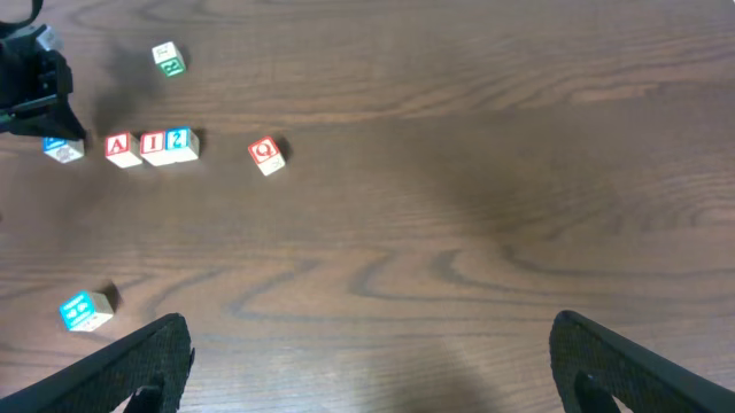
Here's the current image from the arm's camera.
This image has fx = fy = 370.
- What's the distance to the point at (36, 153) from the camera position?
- 50 cm
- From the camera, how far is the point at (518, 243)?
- 42 cm
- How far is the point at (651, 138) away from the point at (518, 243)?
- 23 cm
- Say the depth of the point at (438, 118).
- 48 cm
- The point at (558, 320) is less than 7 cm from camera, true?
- nope
